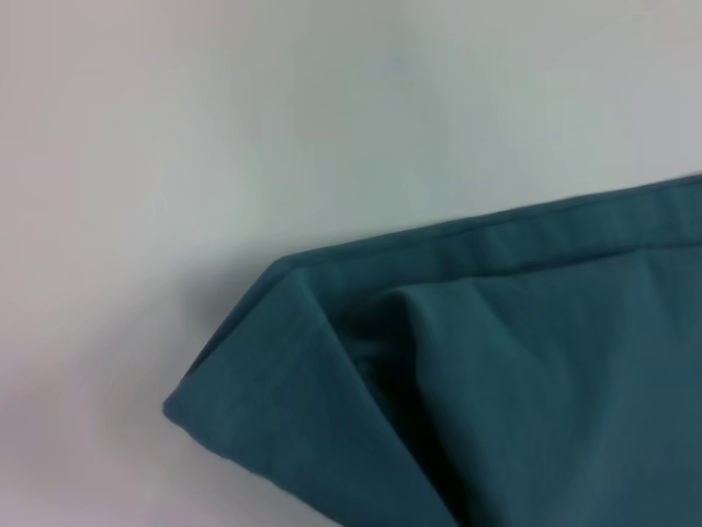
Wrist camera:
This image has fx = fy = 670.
How far is the point at (47, 352) from where the picture was taken? Roughly is fine.
=> 22 centimeters
How far is the point at (145, 33) from where the picture was taken? Roughly is fine.
=> 26 centimeters
How far is the point at (161, 499) from where the picture was taken? Roughly is fine.
=> 22 centimeters
How far is the point at (125, 325) from where the picture was taken? Roughly is fine.
=> 23 centimeters
How far is the point at (15, 325) from where the picture was taken? Roughly is fine.
=> 22 centimeters
How far is the point at (156, 103) from where the picture was taken? Roughly is fine.
=> 26 centimeters
At what distance from the camera does the point at (616, 105) appear? Roughly is fine.
=> 37 centimeters
